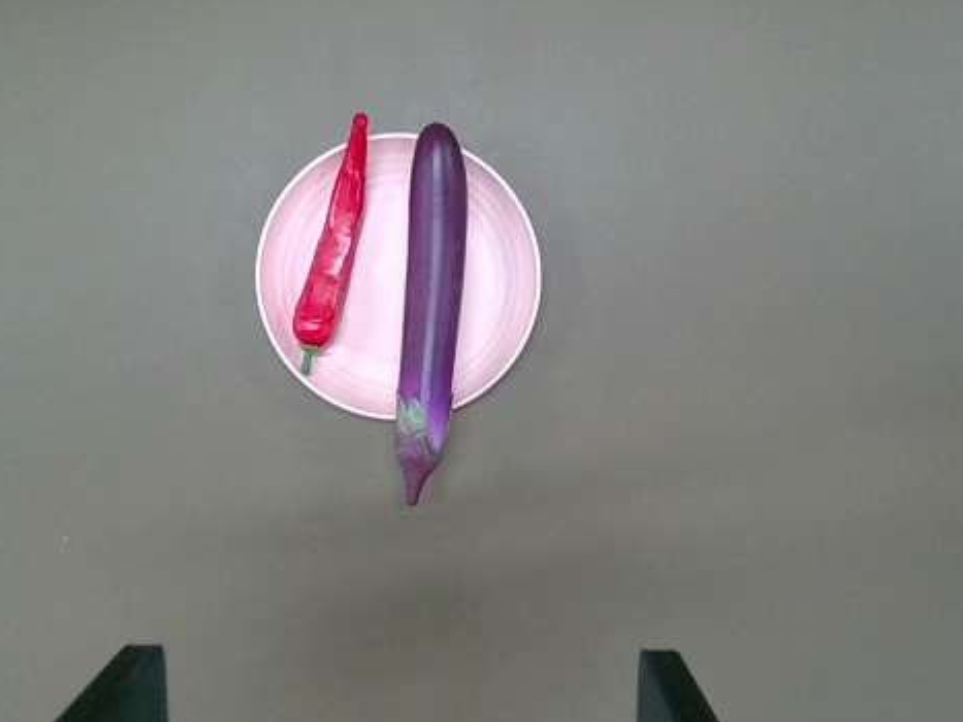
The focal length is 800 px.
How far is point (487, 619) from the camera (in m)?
0.59
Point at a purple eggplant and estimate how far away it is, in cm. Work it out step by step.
Pixel: (438, 188)
Edge pixels: (421, 488), (443, 126)
Size in the image = √((443 - 421)² + (488 - 126)²) = 363 px
Physical size ≈ 23.6 cm
Distance = focal length · physical size / size in the image = 800 · 23.6 / 363 = 52.0 cm
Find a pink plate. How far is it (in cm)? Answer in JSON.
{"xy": [355, 370], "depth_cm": 57.4}
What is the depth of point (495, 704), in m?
0.60
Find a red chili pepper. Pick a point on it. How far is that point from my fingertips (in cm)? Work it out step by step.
Where the fingertips would meet: at (405, 666), depth ≈ 16.4 cm
Red chili pepper: at (318, 308), depth ≈ 54.6 cm
Forward = object depth - fingertip depth = 54.6 - 16.4 = 38.2 cm
Right of the fingertips ≈ -8.3 cm
Down from the fingertips ≈ -10.0 cm
Straight-line distance = √(forward² + right² + down²) = √(38.2² + (-8.3)² + (-10.0)²) = 40.4 cm
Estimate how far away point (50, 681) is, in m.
0.59
